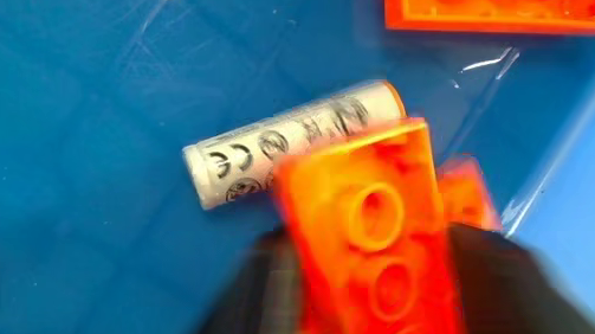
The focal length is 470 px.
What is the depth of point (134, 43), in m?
0.10
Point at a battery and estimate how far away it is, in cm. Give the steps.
Location: (231, 165)
Endpoints: (193, 180), (403, 105)
Span in the image = sqrt((403 - 193)^2 + (180 - 105)^2) = 223 px
True span ≈ 5.2 cm
Depth = focal length * true span / span in the image = 470 * 5.2 / 223 = 11.0 cm
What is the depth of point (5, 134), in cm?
9.7
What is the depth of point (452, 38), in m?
0.12
